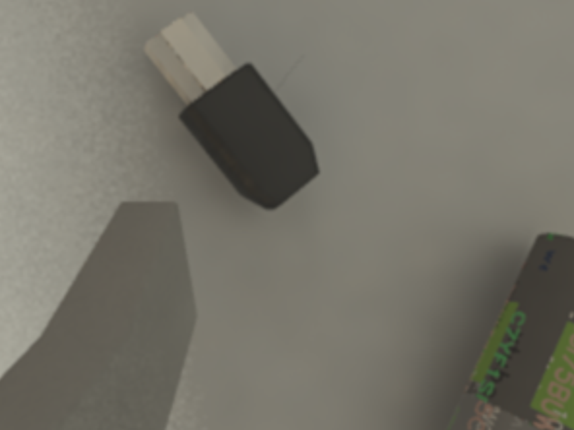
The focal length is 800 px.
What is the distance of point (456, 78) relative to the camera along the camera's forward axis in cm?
19.0

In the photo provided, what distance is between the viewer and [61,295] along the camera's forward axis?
16.9 centimetres

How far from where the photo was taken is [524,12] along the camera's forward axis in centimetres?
19.4

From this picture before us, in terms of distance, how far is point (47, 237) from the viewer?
0.551 ft

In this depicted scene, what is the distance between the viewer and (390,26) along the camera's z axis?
18.6cm

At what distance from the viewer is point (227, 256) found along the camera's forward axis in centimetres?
17.7

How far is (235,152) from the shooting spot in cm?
16.3

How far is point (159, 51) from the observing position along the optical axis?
163 mm

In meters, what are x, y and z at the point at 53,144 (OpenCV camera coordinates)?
(-0.047, -0.015, 0.168)
